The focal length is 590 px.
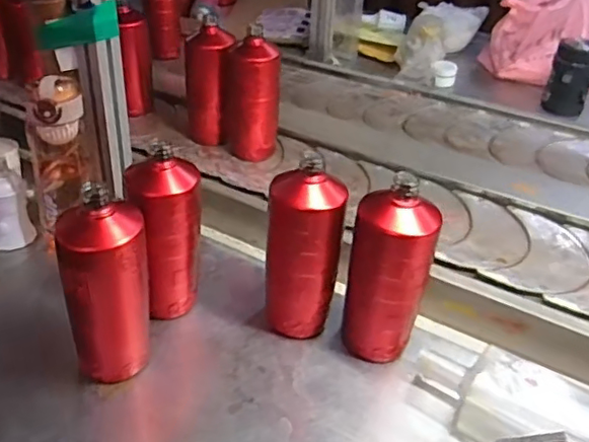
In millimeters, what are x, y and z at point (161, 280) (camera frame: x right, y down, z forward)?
(-150, 66, 658)

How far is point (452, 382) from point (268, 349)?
0.19 metres

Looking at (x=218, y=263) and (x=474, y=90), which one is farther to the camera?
(x=474, y=90)

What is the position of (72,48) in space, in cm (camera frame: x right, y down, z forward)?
(-28.5, -22.1, 71.2)

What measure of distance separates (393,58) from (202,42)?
55.9cm

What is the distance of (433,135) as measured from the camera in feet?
3.43

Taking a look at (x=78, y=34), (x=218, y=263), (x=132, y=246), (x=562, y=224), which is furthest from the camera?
(x=562, y=224)

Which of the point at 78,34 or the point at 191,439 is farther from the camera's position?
the point at 78,34

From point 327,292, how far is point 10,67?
2.876ft

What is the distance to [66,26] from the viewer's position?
67.9cm

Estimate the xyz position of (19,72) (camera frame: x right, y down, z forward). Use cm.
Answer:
(-57.0, -30.8, 115.0)

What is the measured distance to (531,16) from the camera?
1216 mm

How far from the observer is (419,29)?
1.27m

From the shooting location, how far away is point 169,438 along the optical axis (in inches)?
22.65

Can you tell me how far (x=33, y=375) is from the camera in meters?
0.60

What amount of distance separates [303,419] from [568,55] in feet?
2.92

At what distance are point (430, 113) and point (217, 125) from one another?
1.389 ft

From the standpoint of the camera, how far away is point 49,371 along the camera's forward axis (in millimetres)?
609

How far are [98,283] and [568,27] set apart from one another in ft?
3.63

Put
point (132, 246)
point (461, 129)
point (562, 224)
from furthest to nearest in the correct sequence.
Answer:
point (461, 129) > point (562, 224) > point (132, 246)

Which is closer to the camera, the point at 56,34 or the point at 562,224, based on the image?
the point at 56,34

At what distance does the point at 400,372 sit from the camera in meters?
0.66

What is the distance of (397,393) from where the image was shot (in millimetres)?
634
